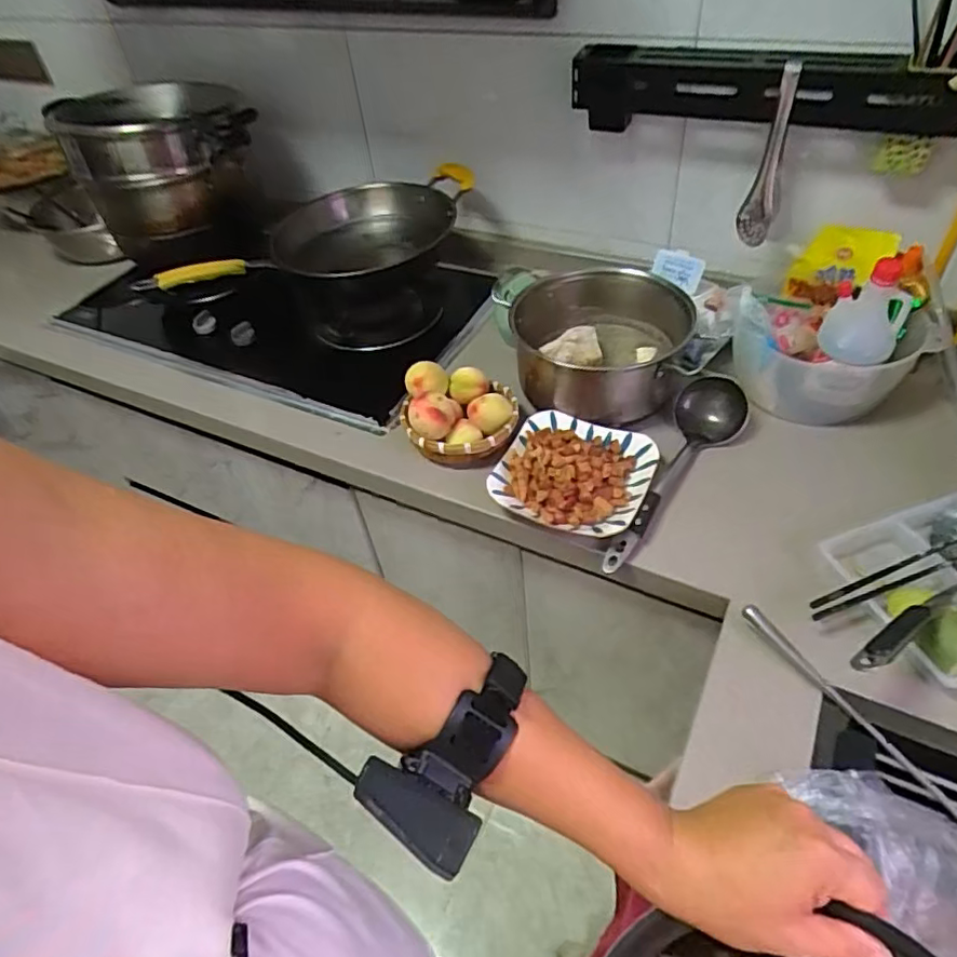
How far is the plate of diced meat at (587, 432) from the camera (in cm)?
80.7
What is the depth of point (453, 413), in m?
0.82
